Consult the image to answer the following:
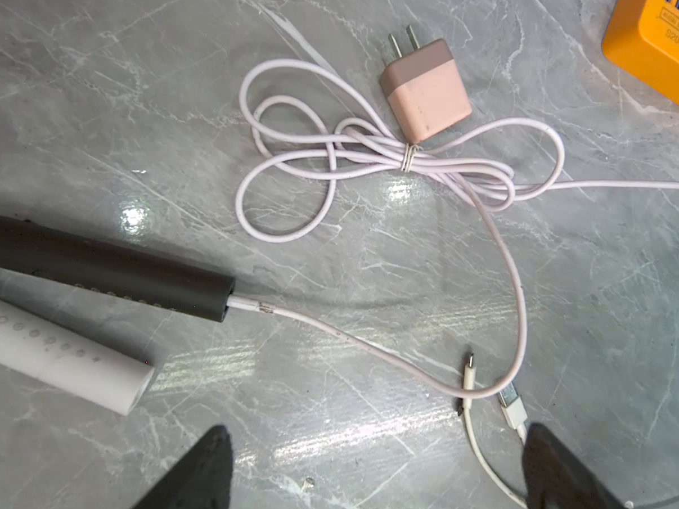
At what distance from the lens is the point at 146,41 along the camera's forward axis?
220mm

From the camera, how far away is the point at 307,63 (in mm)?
210

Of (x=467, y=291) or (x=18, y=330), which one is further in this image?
(x=467, y=291)

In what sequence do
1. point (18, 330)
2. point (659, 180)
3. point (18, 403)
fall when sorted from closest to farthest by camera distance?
point (18, 330), point (18, 403), point (659, 180)

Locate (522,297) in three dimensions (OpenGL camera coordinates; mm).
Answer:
(113, -24, -224)

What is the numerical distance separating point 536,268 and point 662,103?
158 mm

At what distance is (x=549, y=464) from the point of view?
0.262 feet

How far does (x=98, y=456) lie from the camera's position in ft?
0.777

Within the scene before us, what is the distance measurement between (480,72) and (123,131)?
8.72 inches

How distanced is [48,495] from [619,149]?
1.366 feet

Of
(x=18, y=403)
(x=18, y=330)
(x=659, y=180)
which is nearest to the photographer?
(x=18, y=330)

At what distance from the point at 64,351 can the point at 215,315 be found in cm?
7.1

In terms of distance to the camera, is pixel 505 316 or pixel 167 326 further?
pixel 505 316

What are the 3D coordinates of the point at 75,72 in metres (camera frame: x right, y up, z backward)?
(-0.142, 0.093, -0.218)

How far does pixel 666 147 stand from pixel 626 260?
0.088m

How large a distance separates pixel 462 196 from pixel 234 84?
0.151 meters

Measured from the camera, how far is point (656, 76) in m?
0.241

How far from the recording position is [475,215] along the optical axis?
0.816 ft

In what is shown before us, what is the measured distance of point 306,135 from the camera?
0.233 metres

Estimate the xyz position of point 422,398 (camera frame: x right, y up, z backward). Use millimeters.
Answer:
(57, -90, -255)

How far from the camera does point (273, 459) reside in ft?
0.813

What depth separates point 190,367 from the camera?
0.780 ft

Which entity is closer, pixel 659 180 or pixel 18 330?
pixel 18 330
